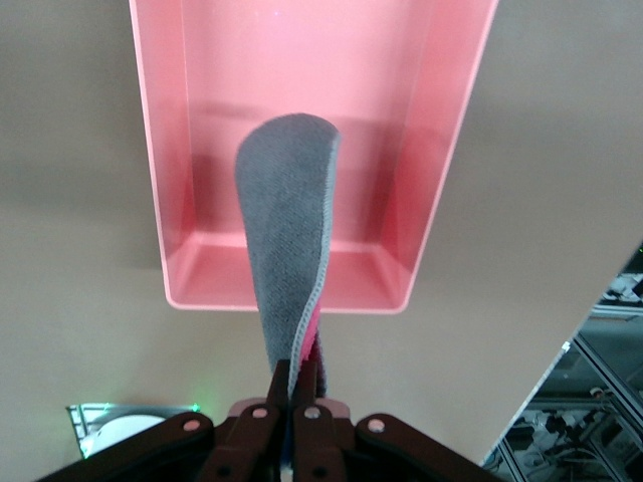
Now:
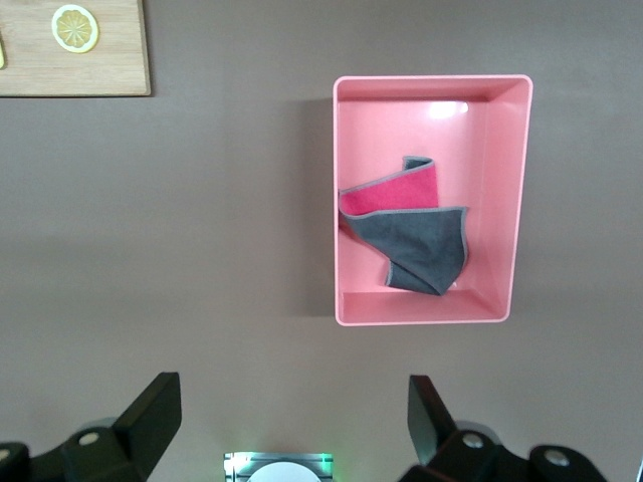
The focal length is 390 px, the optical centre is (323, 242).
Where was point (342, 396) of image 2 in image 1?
[207, 355]
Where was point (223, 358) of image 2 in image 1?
[44, 312]
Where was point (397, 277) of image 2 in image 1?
hidden
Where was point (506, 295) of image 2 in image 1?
[407, 281]
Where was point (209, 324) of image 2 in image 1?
[12, 273]
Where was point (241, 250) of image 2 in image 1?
[40, 178]
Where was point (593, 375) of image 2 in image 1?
[495, 343]
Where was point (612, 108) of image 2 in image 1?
[620, 16]
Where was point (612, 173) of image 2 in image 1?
[586, 118]
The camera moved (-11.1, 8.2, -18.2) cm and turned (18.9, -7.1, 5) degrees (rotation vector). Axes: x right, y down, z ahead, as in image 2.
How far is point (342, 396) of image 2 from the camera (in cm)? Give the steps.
In image 1: (207, 355)
Lens distortion: small
Without the rotation = (207, 355) rotated by (-18.9, 7.1, -5) degrees = (261, 519)
Disparity in y = 519 - 396 = 123 px
Pixels from centre = 519 - 242 = 277 px
Depth = (focal length * move down - pixels from centre * move ahead) / disparity = (390 * 8.2 - 277 * (-18.2)) / 123 = (3198 - (-5041.4)) / 123 = 8239.4 / 123 = 67.0 cm
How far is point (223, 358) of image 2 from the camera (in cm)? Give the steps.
In image 1: (44, 312)
Lens distortion: small
Without the rotation = (44, 312) rotated by (-18.9, 7.1, -5) degrees = (95, 471)
Disparity in x = 95 - 223 = -128 px
Pixels from centre = 95 - 323 = -228 px
Depth = (focal length * move right - pixels from centre * move ahead) / disparity = (390 * (-11.1) - (-228) * (-18.2)) / (-128) = (-4329 - 4149.6) / (-128) = -8478.6 / (-128) = 66.2 cm
